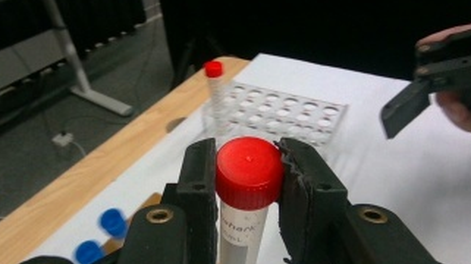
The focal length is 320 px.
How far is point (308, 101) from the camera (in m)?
0.38
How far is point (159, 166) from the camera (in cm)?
42.2
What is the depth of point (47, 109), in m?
1.75
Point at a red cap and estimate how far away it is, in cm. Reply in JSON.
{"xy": [250, 169], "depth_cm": 8.4}
